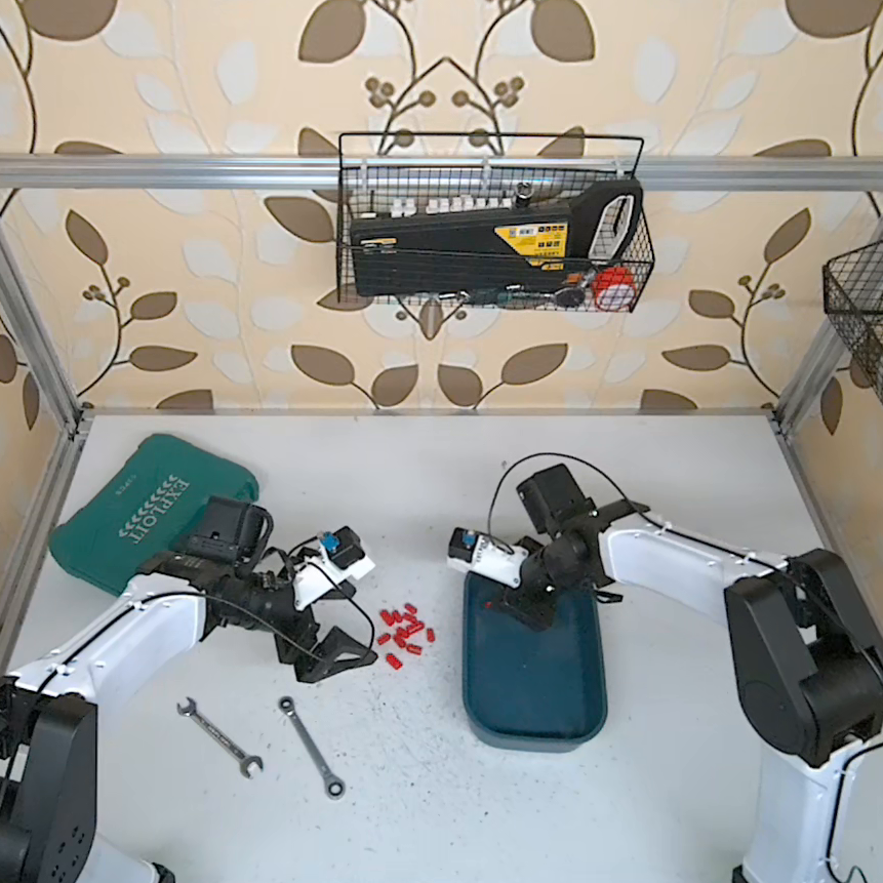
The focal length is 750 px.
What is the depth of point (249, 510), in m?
0.745
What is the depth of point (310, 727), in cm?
90.5
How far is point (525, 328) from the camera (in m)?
1.139
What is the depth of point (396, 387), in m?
1.228
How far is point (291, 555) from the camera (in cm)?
75.9
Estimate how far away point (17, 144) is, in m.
0.926
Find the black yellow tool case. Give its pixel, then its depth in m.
(538, 244), 0.849 m
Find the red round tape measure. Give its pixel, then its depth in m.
(613, 286), 0.878 m
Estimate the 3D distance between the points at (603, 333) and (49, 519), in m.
0.878
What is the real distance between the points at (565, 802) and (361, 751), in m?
0.239
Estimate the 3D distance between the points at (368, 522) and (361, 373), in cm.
27.1
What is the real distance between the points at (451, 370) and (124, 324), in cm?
50.8
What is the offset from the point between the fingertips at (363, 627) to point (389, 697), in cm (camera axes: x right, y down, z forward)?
3.0, 10.3, 8.3
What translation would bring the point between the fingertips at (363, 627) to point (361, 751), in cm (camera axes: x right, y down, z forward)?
-0.3, 15.4, 4.3
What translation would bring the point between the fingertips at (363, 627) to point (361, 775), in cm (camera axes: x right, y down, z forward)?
-0.3, 17.4, 2.0
